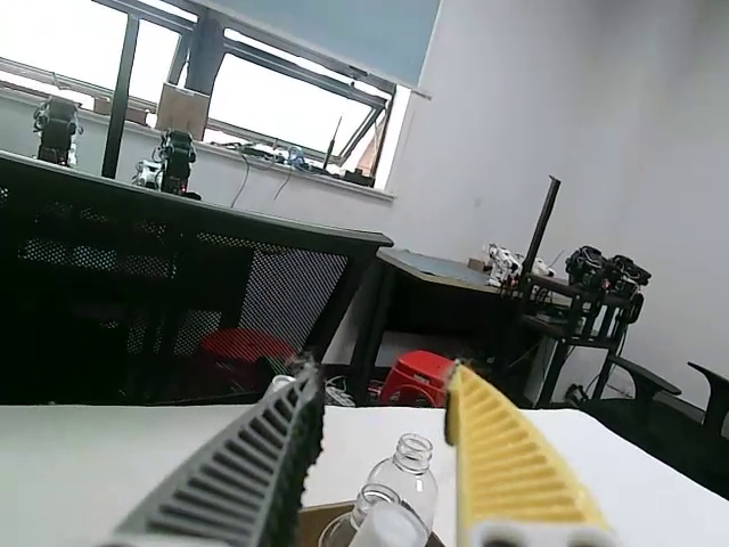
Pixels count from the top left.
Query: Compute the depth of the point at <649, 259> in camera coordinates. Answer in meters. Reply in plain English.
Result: In this image, the depth of the point at <649, 259> is roughly 2.854 m.
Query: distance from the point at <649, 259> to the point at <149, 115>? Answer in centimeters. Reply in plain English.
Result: The point at <649, 259> and the point at <149, 115> sit about 262.4 cm from each other.
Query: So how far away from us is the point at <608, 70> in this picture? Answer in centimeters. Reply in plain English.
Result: Along the camera's viewing axis, the point at <608, 70> is 294.1 cm out.
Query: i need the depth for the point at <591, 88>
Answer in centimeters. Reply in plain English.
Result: From the viewpoint of this photo, the point at <591, 88> is 293.9 cm away.
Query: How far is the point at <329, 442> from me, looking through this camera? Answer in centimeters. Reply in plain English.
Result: Looking through the camera, the point at <329, 442> is about 49.4 cm away.
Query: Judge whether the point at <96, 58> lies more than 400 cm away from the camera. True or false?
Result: False.
